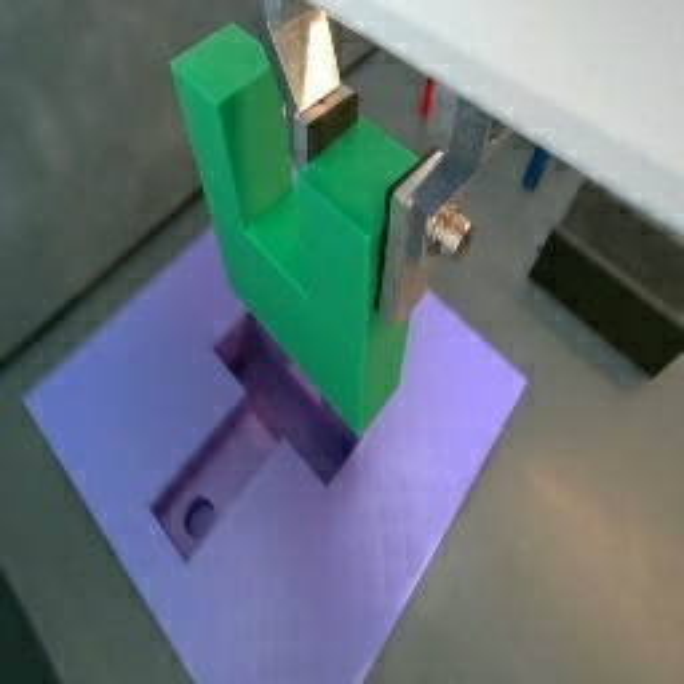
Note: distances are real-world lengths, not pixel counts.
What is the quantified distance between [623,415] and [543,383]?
64 millimetres

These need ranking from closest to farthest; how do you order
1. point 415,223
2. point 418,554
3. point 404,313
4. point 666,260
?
point 415,223 < point 404,313 < point 418,554 < point 666,260

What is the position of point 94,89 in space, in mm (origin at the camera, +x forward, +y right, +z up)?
(339, -196, 157)

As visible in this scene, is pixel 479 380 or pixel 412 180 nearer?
pixel 412 180

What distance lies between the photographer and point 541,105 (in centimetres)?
6.4

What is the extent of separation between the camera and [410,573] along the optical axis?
22.8cm

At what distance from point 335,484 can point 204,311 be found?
0.13 m

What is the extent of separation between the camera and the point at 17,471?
0.961 feet

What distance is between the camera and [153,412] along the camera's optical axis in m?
0.26

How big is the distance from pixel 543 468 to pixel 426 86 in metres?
0.33

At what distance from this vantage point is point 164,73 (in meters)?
0.37

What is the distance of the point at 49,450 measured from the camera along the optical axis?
30.0 cm

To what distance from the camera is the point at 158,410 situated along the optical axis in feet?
0.85

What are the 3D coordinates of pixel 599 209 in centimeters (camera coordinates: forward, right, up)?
(38.5, 24.7, 9.4)

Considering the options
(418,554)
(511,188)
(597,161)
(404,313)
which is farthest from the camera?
(511,188)

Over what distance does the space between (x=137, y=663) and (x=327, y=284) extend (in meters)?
0.22

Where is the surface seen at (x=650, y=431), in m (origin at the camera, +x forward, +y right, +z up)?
(0.328, 0.251, -0.051)

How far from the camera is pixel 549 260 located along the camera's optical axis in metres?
0.36

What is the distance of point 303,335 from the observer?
18.6 centimetres

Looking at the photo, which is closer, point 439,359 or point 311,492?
point 311,492

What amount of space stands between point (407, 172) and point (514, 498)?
243 mm

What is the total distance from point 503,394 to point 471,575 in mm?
94

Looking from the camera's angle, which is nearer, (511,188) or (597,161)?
(597,161)
